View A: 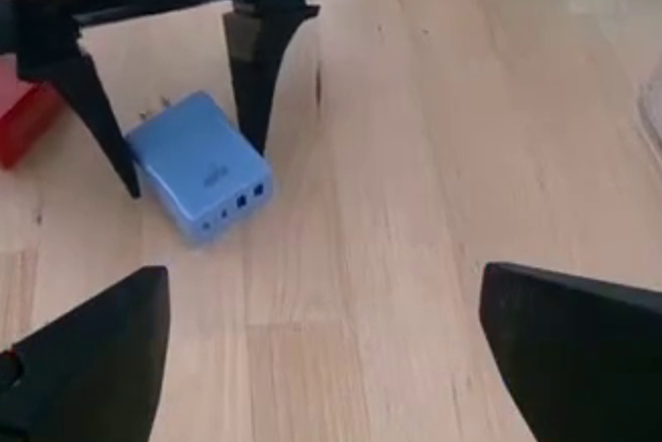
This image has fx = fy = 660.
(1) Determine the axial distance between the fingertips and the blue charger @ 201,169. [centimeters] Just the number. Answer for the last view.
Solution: 17.8
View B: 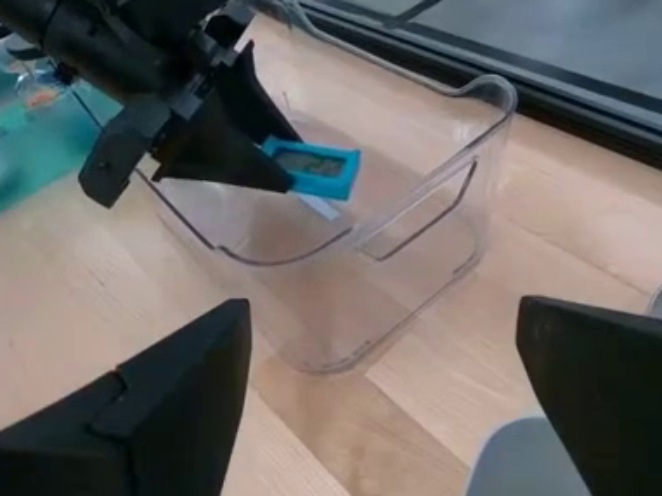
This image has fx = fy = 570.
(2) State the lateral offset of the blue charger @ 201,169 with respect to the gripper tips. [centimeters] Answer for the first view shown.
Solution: left by 4.3
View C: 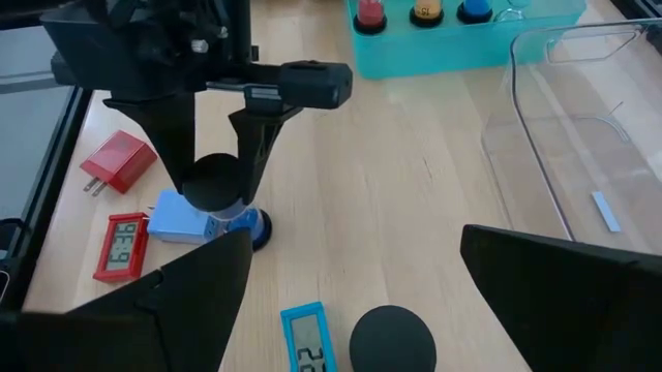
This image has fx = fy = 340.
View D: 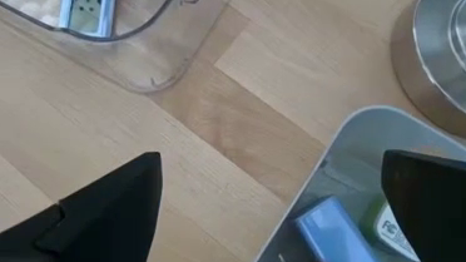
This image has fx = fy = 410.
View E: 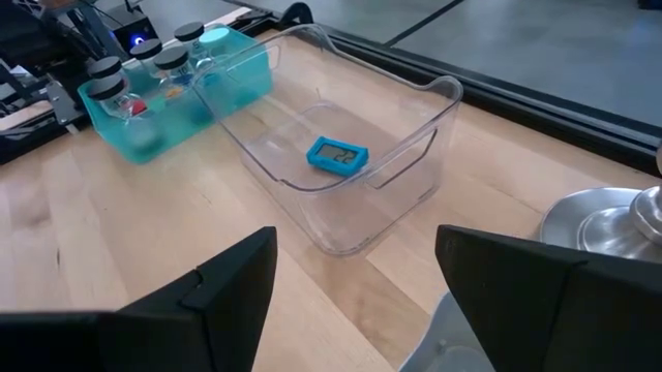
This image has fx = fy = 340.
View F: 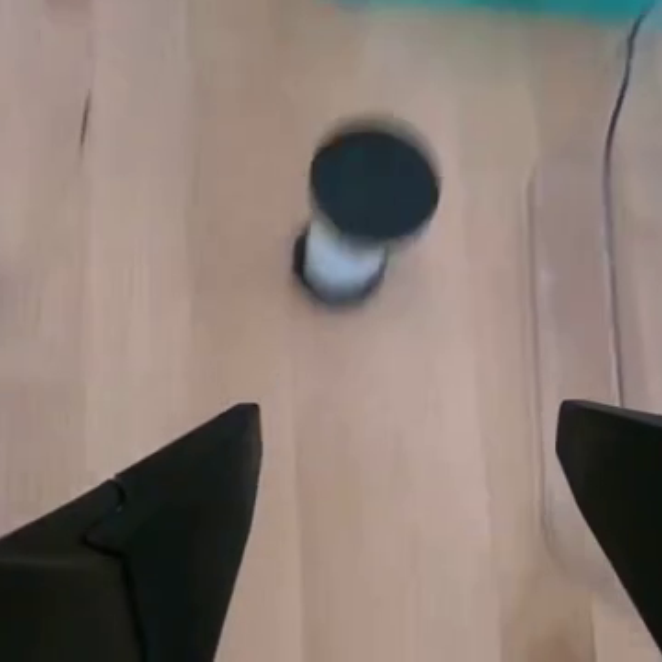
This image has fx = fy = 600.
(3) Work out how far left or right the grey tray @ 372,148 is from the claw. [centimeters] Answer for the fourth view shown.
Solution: right by 6.5
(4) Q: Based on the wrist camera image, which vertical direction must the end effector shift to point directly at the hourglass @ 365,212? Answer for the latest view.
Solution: up
